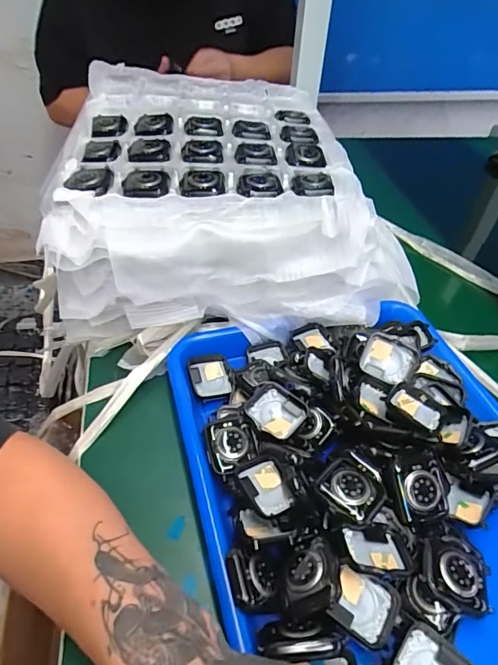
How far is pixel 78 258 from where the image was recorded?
1.181ft

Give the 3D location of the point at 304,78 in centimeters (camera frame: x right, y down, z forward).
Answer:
(8.2, -37.8, 68.1)

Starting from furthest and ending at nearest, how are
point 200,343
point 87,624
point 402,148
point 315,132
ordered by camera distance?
point 402,148
point 315,132
point 200,343
point 87,624

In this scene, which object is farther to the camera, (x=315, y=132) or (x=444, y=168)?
(x=444, y=168)

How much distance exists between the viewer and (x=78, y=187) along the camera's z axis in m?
0.378

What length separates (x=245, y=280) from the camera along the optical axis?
39.7 centimetres

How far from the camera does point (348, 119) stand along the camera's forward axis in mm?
1395

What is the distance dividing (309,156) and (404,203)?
0.671m

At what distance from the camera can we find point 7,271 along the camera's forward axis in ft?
5.204

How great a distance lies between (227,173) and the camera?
0.409 m

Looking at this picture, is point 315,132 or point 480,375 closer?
point 480,375

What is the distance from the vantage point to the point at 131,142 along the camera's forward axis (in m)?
0.439

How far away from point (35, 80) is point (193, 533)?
3.814ft

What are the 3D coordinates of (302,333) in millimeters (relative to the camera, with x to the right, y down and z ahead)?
(50, 1, 424)

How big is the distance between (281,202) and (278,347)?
0.130m

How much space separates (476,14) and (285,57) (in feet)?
2.298

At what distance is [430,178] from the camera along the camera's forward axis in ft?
3.205

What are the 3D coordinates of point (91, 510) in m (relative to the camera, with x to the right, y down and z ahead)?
(-0.092, 0.104, 0.267)

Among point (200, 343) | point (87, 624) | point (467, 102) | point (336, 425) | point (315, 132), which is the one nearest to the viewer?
point (87, 624)

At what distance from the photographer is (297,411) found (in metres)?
0.352

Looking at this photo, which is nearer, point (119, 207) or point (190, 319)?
point (119, 207)

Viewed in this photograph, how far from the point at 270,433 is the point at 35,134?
4.043 feet

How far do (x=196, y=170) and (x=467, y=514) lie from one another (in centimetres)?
34.8
